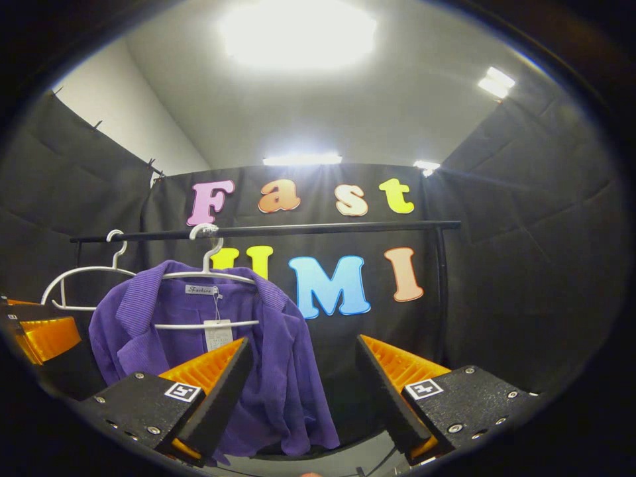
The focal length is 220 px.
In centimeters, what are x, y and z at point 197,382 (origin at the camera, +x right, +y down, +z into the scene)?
(-6.1, 8.5, 7.2)

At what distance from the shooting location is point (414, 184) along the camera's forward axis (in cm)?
117.7

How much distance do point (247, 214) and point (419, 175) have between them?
1086mm

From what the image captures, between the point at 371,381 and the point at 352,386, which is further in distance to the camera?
the point at 352,386

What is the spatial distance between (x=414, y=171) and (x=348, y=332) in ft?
3.772

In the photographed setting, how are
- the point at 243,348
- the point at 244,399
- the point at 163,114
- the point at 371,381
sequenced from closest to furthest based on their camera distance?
the point at 371,381, the point at 243,348, the point at 244,399, the point at 163,114

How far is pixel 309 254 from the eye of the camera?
0.952 metres

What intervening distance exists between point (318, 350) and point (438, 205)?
1012 mm

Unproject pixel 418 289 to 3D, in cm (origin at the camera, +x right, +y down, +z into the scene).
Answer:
(46.4, 25.9, 87.3)

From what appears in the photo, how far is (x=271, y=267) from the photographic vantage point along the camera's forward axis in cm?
92.5

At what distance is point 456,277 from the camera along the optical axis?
31.85 inches

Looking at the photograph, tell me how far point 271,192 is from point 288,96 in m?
1.536

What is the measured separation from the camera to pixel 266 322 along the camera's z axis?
31.8 centimetres

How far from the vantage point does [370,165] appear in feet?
4.073

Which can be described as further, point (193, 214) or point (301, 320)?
point (193, 214)

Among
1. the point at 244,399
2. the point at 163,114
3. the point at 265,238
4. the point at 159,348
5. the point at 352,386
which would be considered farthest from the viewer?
the point at 163,114

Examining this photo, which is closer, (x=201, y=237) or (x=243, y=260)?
(x=201, y=237)

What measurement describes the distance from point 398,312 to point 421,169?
1027 mm

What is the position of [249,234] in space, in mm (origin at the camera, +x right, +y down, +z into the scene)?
(-107, -8, 321)

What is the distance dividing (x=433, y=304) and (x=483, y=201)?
0.586 m

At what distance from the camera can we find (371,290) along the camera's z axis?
876 millimetres

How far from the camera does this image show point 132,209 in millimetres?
898

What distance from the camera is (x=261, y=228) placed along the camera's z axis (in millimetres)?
318
